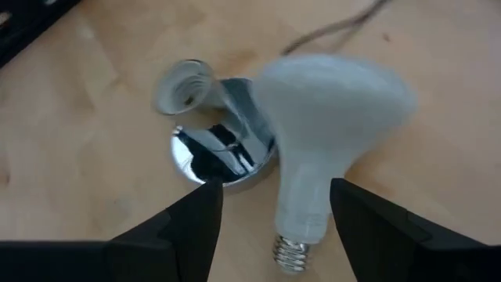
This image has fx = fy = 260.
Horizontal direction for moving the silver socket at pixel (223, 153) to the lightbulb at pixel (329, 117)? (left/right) Right
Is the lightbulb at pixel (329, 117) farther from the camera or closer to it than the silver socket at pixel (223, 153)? Closer
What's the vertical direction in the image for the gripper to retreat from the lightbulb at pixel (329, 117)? Down
